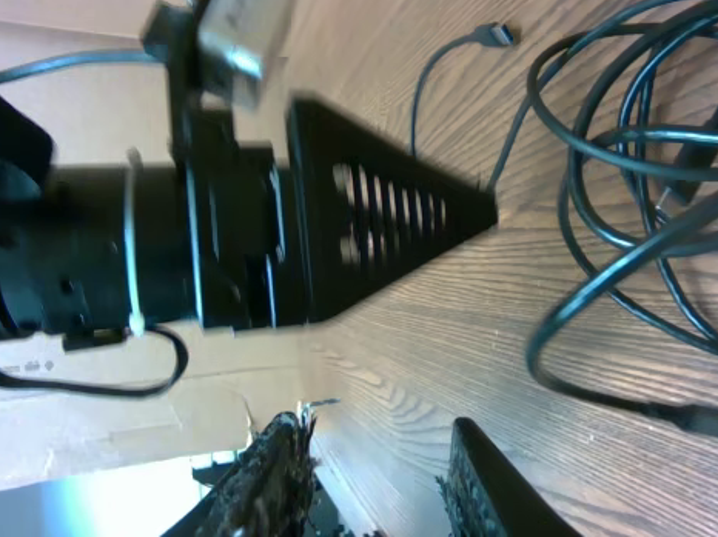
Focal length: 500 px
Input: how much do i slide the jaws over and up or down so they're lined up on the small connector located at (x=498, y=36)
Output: 72 millimetres right / 68 millimetres up
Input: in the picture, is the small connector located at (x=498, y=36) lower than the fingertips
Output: no
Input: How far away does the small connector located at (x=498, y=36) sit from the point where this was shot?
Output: 327 millimetres
